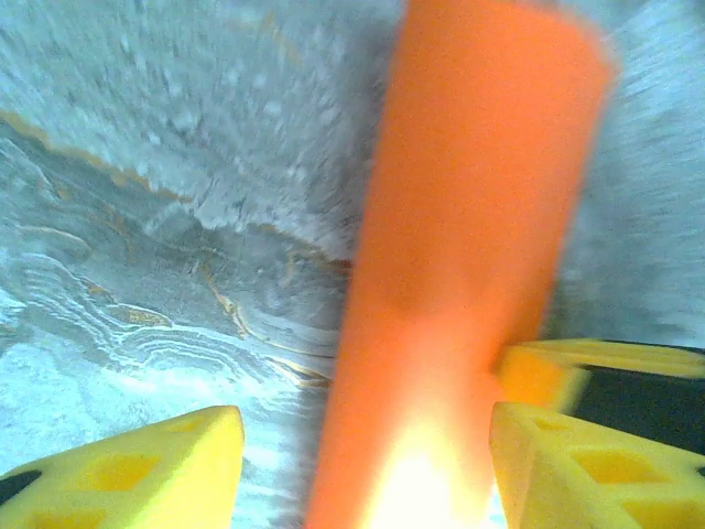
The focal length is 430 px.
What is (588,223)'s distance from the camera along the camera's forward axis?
0.160 metres

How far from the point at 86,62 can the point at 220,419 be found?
89mm

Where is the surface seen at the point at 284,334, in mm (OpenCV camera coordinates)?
(-23, 22, 137)

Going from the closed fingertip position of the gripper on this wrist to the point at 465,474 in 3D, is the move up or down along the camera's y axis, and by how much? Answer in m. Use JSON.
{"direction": "down", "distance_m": 0.049}

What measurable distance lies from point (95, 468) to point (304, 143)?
0.090 metres

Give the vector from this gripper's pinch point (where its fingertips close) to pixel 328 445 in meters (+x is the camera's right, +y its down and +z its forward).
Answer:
(-0.012, 0.030, 0.062)

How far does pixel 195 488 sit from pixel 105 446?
0.017m

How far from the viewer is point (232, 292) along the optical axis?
0.420ft

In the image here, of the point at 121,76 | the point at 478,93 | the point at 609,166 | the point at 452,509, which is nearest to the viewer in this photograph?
the point at 121,76

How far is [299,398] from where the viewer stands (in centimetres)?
14.5

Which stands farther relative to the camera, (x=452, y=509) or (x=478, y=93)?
(x=452, y=509)

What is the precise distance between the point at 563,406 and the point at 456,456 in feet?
0.181

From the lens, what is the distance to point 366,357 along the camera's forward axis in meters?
0.147

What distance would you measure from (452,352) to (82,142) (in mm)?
128

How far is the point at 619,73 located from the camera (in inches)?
5.71

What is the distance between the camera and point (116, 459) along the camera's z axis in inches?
2.77

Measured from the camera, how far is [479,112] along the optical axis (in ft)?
0.431

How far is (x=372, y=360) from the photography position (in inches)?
5.81

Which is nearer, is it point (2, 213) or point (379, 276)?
point (2, 213)

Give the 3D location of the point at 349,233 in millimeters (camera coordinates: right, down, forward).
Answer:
(-3, -10, 133)

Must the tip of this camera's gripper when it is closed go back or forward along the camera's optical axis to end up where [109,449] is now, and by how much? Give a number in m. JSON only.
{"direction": "back", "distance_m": 0.022}

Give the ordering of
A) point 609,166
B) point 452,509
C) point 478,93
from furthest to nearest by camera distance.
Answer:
point 452,509 → point 609,166 → point 478,93

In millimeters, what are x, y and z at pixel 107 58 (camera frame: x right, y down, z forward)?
(-60, -49, 102)

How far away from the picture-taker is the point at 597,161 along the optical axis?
6.03 inches

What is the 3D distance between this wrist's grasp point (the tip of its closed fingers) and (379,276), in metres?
0.057

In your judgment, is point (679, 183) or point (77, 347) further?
point (679, 183)

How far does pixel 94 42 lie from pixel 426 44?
0.280 ft
